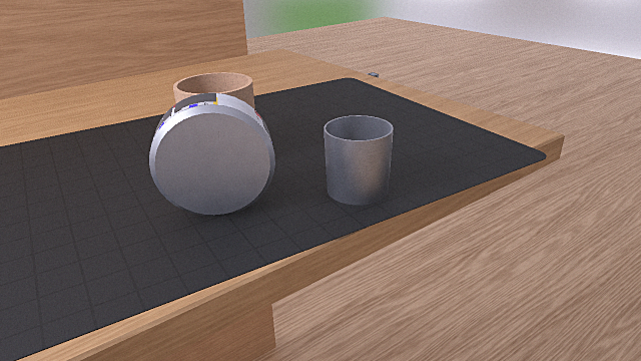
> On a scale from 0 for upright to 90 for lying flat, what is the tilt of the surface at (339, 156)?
2 degrees
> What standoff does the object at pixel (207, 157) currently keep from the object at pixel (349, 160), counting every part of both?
39 mm
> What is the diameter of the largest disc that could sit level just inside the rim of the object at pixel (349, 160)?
49 mm
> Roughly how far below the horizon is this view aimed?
28 degrees
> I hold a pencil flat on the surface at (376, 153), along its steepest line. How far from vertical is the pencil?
1 degree
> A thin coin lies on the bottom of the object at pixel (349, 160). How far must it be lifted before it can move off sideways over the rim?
49 mm
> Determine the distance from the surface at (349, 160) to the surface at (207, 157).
99 mm
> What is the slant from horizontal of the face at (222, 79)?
90 degrees
